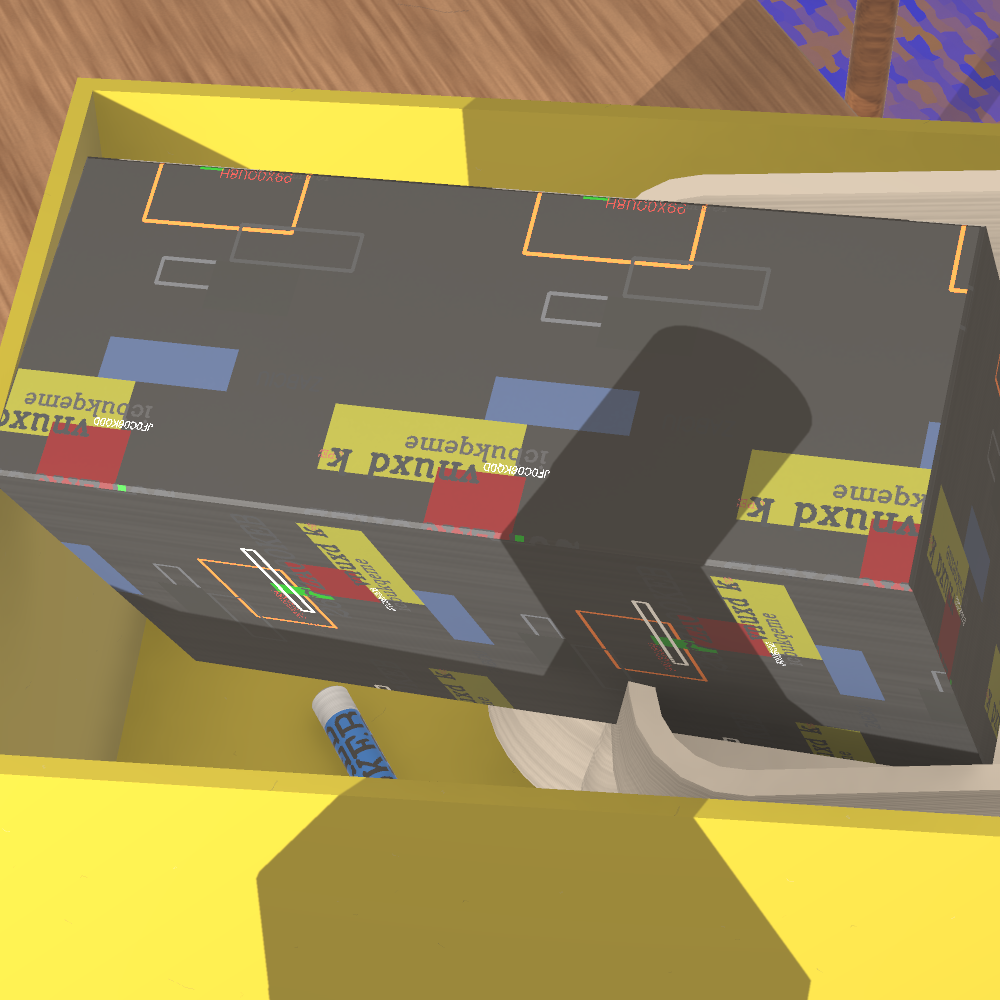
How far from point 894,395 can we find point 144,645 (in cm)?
32.9

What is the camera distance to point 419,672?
0.54m

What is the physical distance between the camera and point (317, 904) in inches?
19.93

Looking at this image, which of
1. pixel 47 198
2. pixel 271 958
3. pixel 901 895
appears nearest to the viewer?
pixel 901 895

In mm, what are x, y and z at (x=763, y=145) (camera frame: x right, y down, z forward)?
(61, -82, 612)

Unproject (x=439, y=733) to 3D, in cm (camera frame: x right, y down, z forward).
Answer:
(-1.6, 6.2, 69.8)

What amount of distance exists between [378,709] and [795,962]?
21.6 centimetres

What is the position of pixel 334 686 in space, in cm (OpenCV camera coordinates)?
(-4.4, 4.9, 69.5)

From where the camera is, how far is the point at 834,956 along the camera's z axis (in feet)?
1.66

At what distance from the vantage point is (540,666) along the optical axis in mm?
514

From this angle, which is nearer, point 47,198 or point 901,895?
point 901,895

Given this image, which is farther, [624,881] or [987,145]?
[987,145]

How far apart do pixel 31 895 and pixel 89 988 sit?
34 mm

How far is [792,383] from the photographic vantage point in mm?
443

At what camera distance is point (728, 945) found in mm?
506

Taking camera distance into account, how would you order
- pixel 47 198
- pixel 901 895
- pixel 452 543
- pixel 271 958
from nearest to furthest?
pixel 452 543 → pixel 901 895 → pixel 271 958 → pixel 47 198

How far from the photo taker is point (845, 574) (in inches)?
16.82

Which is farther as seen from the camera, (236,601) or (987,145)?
(987,145)

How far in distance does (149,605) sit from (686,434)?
14.4 centimetres

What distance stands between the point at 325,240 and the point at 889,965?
175mm

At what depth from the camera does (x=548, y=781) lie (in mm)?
644

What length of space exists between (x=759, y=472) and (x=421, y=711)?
0.28 m

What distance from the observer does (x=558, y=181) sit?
62.4cm
